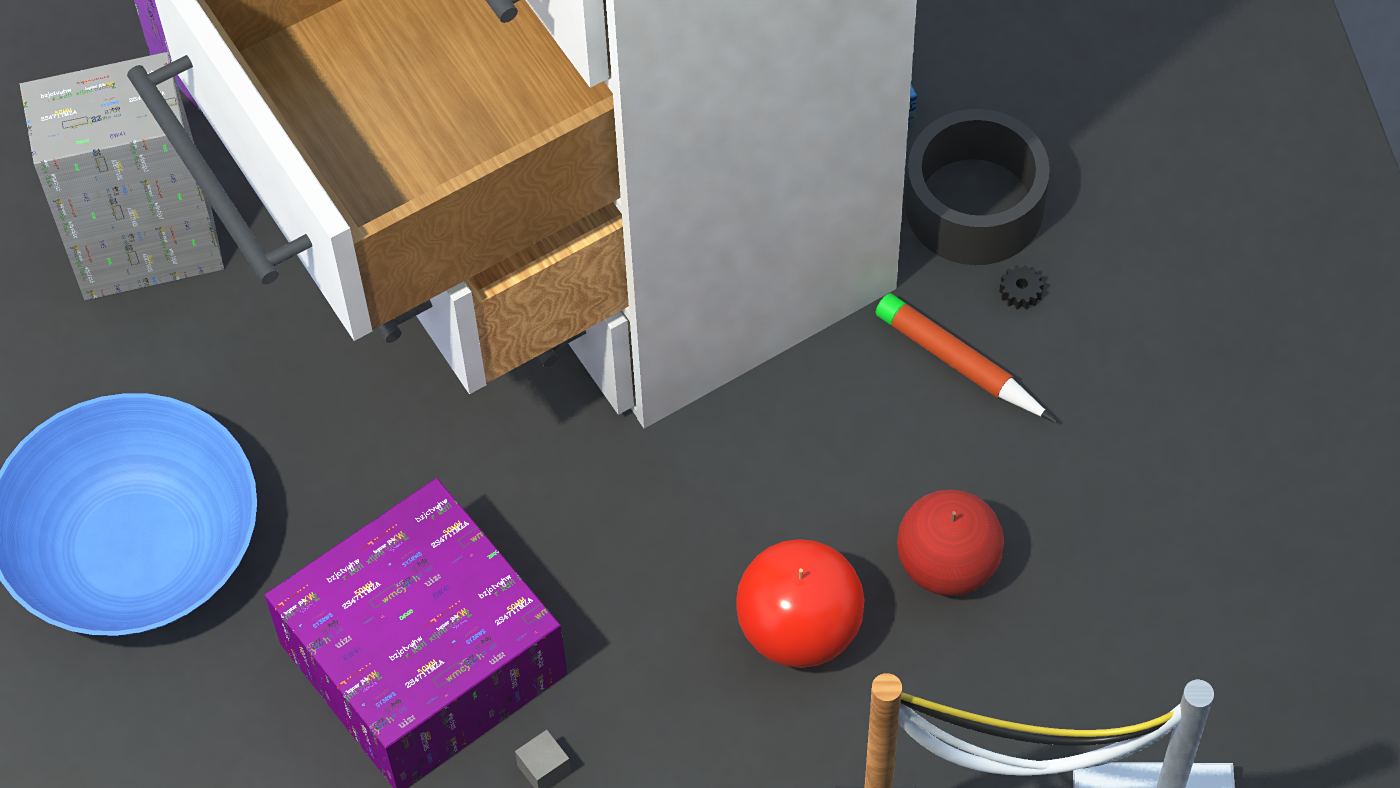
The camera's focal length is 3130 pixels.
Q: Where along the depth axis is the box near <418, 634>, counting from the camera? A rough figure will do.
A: Approximately 190 centimetres
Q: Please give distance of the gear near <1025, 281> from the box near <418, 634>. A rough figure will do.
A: Approximately 49 centimetres
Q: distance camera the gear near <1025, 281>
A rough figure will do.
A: Approximately 209 centimetres
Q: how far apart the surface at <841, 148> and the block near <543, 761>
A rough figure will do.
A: Approximately 42 centimetres
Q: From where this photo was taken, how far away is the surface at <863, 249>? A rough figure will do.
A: Approximately 203 centimetres
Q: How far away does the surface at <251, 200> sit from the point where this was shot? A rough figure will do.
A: Approximately 214 centimetres
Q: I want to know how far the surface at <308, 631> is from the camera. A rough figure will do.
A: Approximately 190 centimetres
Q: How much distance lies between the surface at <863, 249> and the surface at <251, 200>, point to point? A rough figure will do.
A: Approximately 43 centimetres
